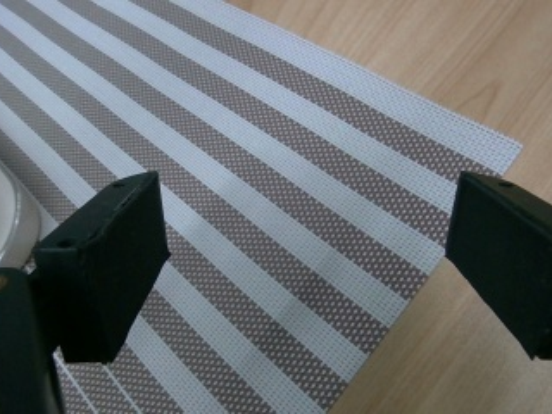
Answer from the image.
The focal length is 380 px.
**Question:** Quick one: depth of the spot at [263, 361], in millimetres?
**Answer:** 133

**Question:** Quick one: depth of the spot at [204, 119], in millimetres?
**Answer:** 176

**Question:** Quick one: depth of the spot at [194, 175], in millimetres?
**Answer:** 167

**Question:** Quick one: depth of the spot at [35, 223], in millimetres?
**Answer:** 175

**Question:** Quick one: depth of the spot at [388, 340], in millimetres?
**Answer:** 125

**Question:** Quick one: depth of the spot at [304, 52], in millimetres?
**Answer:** 174

